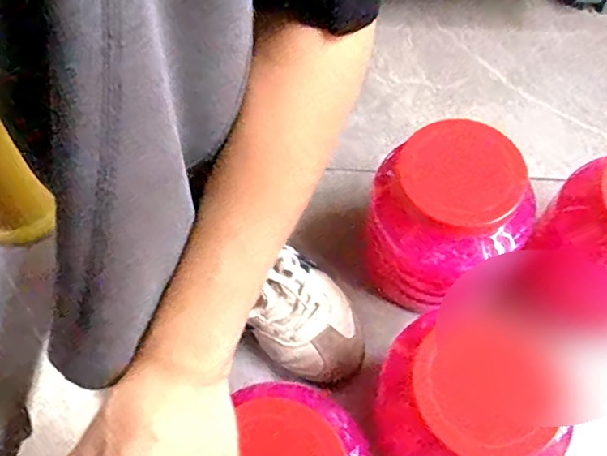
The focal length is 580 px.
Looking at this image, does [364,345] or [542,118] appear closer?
[364,345]

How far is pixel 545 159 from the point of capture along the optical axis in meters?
0.601

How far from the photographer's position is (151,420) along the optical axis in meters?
0.315

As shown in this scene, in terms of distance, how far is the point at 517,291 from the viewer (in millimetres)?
512

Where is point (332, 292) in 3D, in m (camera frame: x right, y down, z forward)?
(0.026, 0.057, 0.512)

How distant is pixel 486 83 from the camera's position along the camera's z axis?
656 millimetres

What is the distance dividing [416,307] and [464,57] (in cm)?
31.6

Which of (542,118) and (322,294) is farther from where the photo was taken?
(542,118)

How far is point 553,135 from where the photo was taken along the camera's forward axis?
24.22 inches

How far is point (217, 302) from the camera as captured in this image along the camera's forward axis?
12.54 inches

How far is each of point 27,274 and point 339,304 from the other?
0.311 metres

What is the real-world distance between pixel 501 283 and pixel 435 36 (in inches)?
12.93

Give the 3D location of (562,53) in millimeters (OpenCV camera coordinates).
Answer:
(296, -199, 664)

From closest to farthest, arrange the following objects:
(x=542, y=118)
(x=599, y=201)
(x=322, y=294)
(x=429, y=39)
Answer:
(x=599, y=201) < (x=322, y=294) < (x=542, y=118) < (x=429, y=39)

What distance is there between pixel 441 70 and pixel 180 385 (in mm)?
497

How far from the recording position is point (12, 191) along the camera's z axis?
0.536m

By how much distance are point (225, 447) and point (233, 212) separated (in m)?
0.138

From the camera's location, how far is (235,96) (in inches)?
11.03

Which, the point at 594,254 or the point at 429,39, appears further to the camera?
the point at 429,39

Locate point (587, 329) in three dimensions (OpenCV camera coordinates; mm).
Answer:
(232, 83, 476)

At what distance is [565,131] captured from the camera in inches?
24.26

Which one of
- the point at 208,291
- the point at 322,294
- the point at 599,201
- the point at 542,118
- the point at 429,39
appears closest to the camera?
the point at 208,291

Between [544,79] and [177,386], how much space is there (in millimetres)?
547
